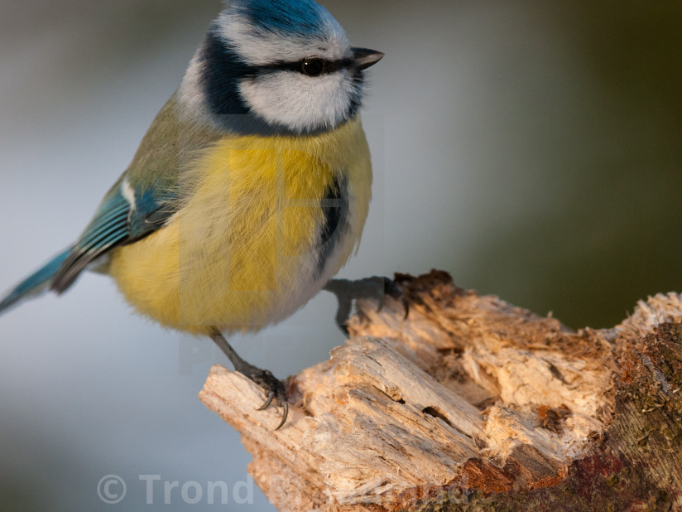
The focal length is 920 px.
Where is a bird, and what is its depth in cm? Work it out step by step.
Position in the image: (240, 182)
Endpoints: (158, 320), (328, 12)
Span in the image = √((328 - 158)² + (320 - 12)²) = 352 px
Physical span ≈ 6.6 cm
Distance from the camera = focal length · physical span / span in the image = 920 · 6.6 / 352 = 17.2 cm
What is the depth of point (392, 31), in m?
0.242
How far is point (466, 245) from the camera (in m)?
0.223
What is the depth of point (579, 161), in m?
0.216
